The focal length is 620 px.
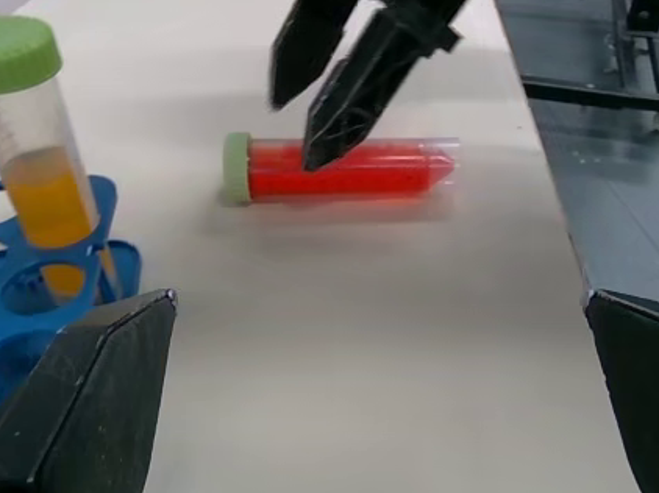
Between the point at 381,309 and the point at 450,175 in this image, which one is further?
the point at 450,175

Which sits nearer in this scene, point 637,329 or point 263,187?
point 637,329

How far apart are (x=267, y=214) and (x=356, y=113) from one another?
0.257 ft

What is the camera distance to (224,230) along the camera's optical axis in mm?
302

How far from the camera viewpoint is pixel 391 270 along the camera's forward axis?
0.279m

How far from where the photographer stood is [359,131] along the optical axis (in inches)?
10.46

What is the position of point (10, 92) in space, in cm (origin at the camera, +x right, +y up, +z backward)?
(-9.7, 4.7, -18.9)

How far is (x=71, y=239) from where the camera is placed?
0.749 feet

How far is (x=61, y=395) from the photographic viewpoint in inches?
2.56

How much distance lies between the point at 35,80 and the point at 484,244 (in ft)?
0.650

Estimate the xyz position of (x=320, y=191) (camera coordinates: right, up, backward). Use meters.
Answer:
(-0.004, 0.027, -0.309)

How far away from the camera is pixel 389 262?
0.928 ft

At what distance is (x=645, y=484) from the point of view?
0.083m

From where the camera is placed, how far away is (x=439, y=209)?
1.027 feet

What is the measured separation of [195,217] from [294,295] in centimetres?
7.5

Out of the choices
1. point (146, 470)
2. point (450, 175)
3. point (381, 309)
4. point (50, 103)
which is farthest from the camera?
point (450, 175)

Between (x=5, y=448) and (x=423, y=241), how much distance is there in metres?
0.248
